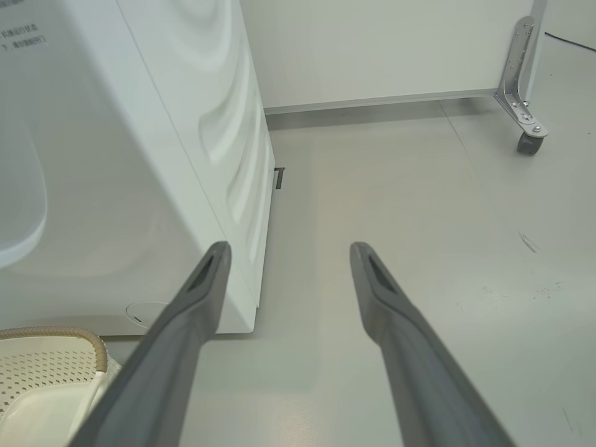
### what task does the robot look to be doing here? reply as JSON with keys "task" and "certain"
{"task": "possibly laundry handling near a white front-loading machine and a basket, but nothing is being held", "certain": false}

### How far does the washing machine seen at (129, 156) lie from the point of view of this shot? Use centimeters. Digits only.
20.8

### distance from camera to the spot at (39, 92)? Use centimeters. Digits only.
17.1

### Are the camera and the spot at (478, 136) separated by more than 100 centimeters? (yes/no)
No

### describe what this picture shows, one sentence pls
Two grey gripper fingers point out over a plain grey floor, with a white appliance that looks like a washing machine and a cream basket on the left, and a white panel with a metal bracket and a dark wheel at the back.

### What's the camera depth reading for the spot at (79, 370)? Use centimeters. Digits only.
39.8

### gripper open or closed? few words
Open, fingers apart

